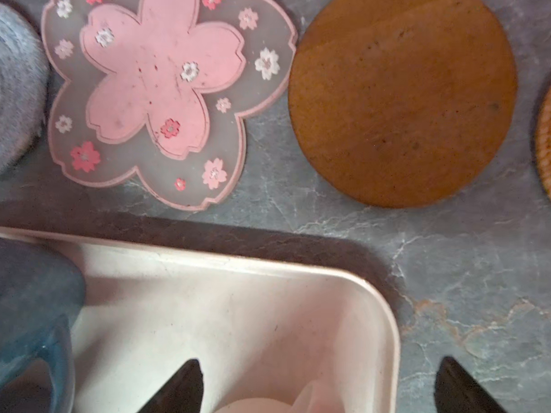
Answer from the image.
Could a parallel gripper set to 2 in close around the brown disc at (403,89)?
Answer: no
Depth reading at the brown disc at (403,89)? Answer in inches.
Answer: 5.9
